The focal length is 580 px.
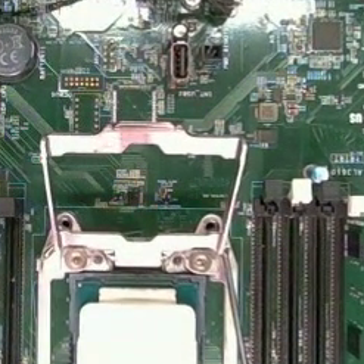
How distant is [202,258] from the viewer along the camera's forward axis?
221 mm

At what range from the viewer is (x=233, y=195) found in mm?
224

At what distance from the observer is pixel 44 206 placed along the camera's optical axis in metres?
0.219

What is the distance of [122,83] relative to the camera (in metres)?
0.223

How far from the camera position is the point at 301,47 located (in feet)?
0.754

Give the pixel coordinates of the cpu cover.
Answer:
[140,143]

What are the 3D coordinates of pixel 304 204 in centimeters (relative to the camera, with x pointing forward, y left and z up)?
(21.8, -4.4, -0.8)

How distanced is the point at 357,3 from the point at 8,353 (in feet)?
0.621

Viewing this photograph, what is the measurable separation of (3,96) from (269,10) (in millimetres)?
108

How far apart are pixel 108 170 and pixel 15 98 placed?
46 mm

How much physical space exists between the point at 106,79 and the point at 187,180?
5.0 centimetres

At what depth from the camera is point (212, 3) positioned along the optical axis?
0.226 metres

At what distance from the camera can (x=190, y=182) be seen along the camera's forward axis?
22.5cm

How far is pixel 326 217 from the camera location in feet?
0.729

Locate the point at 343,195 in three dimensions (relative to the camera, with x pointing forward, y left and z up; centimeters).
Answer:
(21.5, -5.7, -0.5)
